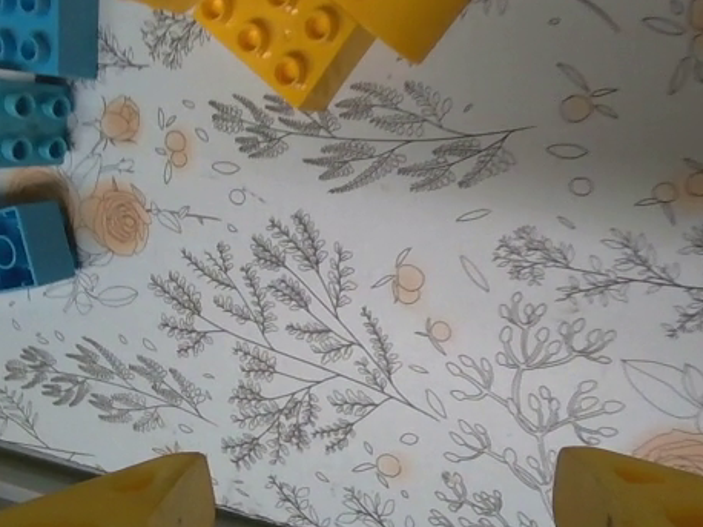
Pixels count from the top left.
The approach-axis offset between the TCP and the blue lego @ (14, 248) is 13.8 centimeters.
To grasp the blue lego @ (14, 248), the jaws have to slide left.
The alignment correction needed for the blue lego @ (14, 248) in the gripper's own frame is 13.8 centimeters left and 2.4 centimeters down.
